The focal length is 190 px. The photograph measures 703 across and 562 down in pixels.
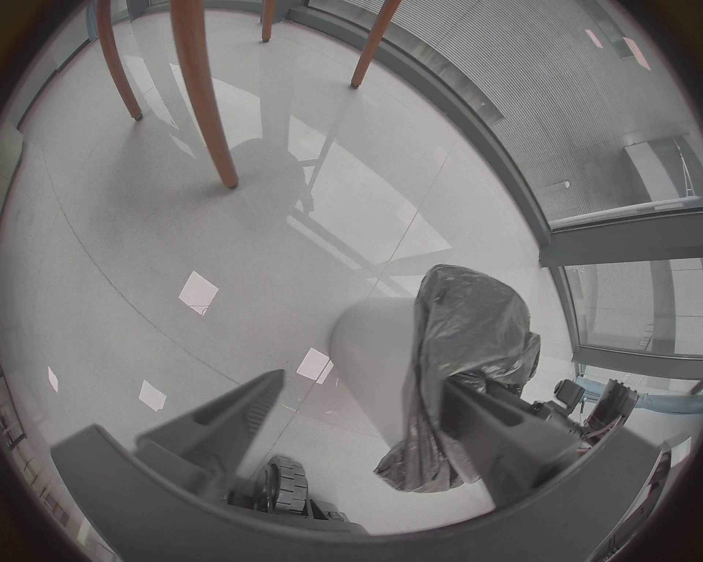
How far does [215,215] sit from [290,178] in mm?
149

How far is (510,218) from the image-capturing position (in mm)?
556

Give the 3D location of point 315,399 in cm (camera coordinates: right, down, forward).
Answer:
(-6.6, 22.5, 32.5)

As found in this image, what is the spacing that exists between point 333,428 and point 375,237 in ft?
1.320

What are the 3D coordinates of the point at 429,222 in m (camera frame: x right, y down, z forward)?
(0.187, -0.139, 0.418)

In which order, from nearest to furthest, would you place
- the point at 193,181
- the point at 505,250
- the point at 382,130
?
the point at 193,181 → the point at 382,130 → the point at 505,250

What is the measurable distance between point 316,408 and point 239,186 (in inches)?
17.27

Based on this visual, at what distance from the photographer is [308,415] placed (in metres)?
0.319

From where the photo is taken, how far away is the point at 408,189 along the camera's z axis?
0.401m

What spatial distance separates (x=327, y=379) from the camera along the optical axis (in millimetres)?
334

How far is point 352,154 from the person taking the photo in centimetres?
35.7

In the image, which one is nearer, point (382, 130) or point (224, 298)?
point (224, 298)

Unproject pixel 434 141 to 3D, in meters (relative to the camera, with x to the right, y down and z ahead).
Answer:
(0.240, -0.400, 0.440)

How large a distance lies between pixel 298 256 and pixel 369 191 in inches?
7.74

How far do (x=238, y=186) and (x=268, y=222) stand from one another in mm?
89

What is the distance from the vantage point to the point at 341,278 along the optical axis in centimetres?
34.6

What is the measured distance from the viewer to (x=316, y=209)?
0.333 meters

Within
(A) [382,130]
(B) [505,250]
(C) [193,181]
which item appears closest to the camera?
(C) [193,181]

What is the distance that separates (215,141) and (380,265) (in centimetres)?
33.6

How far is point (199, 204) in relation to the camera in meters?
0.263

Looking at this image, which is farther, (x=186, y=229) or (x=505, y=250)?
(x=505, y=250)

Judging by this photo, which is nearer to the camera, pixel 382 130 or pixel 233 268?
pixel 233 268

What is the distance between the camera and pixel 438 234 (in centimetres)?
42.7
